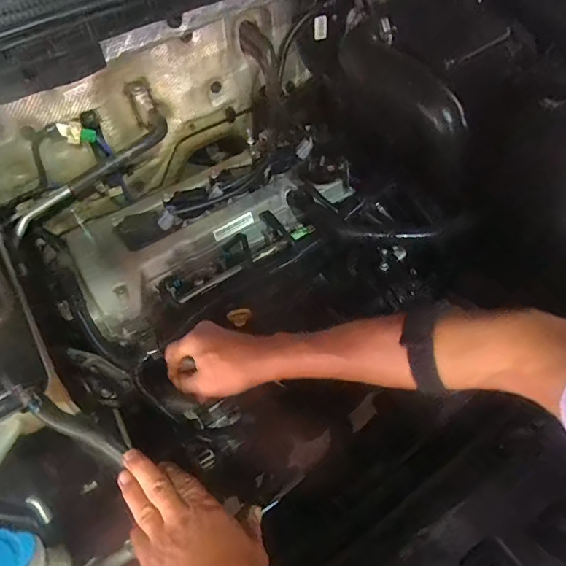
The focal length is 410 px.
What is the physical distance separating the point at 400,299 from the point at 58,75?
1.924 feet

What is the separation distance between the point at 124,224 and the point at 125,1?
0.965 feet

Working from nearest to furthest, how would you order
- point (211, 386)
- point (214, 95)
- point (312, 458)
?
point (211, 386), point (312, 458), point (214, 95)

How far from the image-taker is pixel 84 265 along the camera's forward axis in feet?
1.95

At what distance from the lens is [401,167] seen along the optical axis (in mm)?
698

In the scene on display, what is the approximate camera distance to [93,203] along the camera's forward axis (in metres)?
0.87

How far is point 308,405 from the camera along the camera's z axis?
0.61 meters

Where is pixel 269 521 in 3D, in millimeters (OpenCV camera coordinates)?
(-19, 338, 578)

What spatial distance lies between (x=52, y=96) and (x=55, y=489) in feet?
2.01

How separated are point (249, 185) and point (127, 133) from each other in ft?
1.12

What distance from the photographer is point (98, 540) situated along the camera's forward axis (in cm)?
52.8

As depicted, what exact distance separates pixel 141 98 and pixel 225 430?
632mm

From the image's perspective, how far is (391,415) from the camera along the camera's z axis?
593 millimetres

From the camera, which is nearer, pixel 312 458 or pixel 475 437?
pixel 475 437

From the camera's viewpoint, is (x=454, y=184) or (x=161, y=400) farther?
(x=454, y=184)

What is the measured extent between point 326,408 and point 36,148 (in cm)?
66.9

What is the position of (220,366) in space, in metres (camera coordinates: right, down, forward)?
(-0.061, 0.081, 0.399)

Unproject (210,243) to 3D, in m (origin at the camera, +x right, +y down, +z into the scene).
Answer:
(-0.111, -0.061, 0.624)

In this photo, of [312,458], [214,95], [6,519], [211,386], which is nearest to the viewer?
[211,386]

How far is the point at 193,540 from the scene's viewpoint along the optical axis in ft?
1.00

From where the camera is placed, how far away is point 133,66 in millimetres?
755

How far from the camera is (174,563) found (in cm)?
29.7

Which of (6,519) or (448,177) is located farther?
(448,177)
